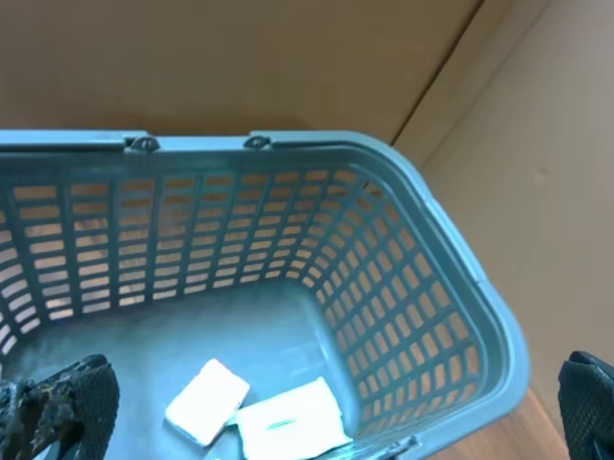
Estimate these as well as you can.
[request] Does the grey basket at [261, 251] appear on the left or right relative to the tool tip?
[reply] left
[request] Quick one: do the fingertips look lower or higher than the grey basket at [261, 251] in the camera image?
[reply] lower
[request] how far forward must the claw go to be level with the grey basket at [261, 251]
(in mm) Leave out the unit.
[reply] 388
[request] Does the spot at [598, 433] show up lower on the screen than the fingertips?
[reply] yes
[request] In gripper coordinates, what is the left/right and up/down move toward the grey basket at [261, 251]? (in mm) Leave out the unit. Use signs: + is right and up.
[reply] [-97, -186]
